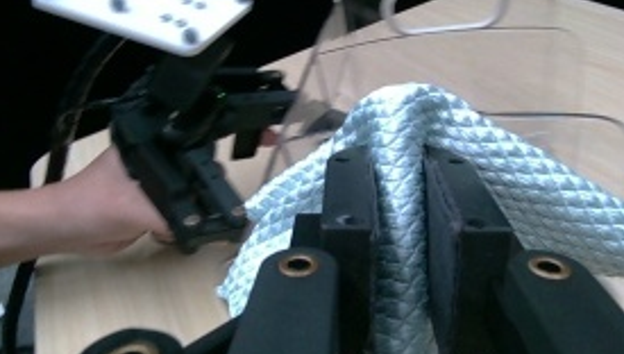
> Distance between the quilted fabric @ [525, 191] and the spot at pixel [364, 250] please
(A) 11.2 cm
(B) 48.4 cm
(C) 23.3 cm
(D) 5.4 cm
(D) 5.4 cm
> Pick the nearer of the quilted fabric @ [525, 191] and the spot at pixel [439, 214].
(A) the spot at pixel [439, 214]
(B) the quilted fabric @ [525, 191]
(A) the spot at pixel [439, 214]
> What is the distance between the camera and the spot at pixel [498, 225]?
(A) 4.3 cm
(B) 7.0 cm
(B) 7.0 cm
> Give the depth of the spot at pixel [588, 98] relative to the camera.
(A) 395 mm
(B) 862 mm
(A) 395 mm
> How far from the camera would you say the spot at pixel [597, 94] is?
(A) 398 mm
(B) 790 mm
(A) 398 mm
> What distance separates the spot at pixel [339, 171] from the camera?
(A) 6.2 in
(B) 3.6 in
(B) 3.6 in
